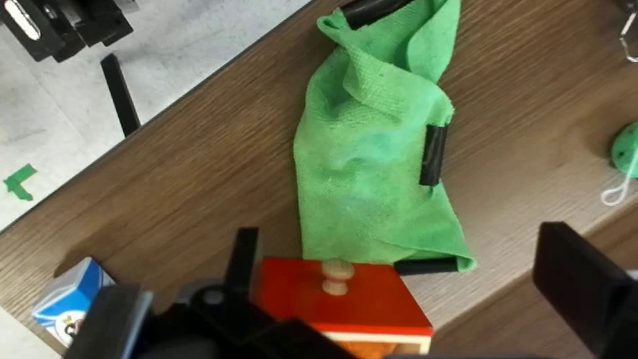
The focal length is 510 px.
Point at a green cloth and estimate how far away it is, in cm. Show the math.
Position in the image: (374, 160)
Endpoints: (296, 132), (450, 124)
Apparent size = √((450 - 296)² + (132 - 124)²) = 154 px
Actual size ≈ 10.4 cm
Depth = focal length × actual size / apparent size = 510 × 10.4 / 154 = 34.4 cm
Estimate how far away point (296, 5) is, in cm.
102.4
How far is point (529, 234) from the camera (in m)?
0.408
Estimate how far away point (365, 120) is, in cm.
32.4
